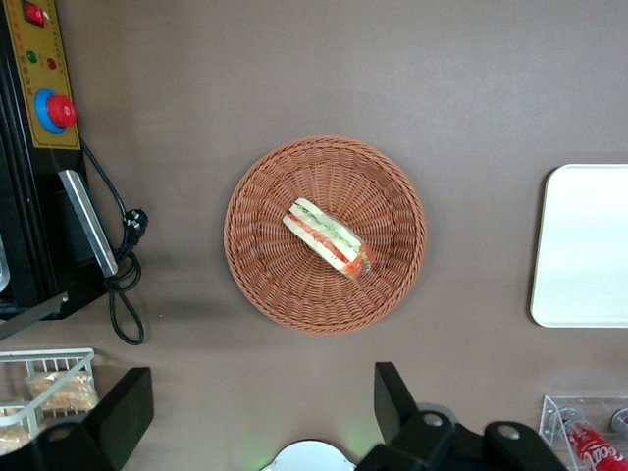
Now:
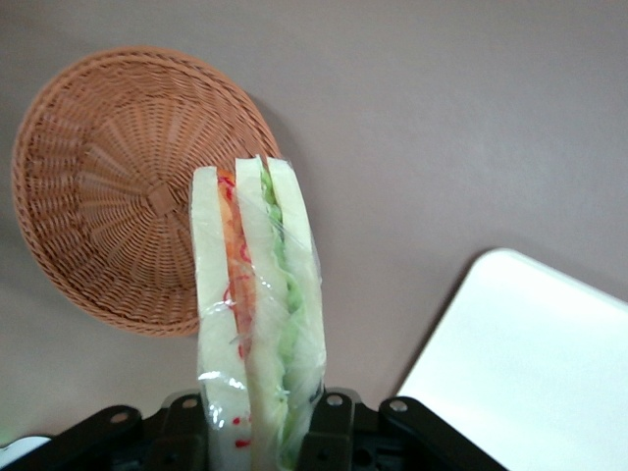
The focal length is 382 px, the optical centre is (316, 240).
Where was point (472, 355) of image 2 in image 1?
[572, 245]
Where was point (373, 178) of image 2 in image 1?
[455, 159]
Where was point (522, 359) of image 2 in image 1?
[607, 232]
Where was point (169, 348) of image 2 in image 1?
[361, 339]
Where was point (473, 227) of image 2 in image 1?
[535, 160]
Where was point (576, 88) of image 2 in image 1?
[564, 43]
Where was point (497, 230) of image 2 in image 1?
[551, 155]
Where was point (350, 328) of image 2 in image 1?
[481, 265]
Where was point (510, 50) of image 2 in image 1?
[511, 39]
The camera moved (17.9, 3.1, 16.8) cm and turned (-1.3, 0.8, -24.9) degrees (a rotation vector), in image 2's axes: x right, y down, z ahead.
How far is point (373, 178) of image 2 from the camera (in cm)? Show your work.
In image 1: (455, 159)
Lens distortion: small
With the camera's turn undone = (455, 159) rotated by (1.3, -0.8, 24.9) degrees = (473, 216)
Shift in x = 473 - 373 = 100 px
Pixels from centre = 473 - 316 = 157 px
Depth = (focal length × move right - pixels from centre × move ahead) / shift = (382 × 17.9 - 157 × 16.8) / 100 = (6837.8 - 2637.6) / 100 = 4200.2 / 100 = 42.0 cm
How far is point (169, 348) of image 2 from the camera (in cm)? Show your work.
In image 1: (361, 339)
Lens distortion: small
With the camera's turn undone = (361, 339) rotated by (1.3, -0.8, 24.9) degrees = (312, 339)
Shift in x = 312 - 169 = 143 px
Pixels from centre = 312 - 316 = -4 px
Depth = (focal length × move right - pixels from centre × move ahead) / shift = (382 × 17.9 - (-4) × 16.8) / 143 = (6837.8 - (-67.2)) / 143 = 6905 / 143 = 48.3 cm
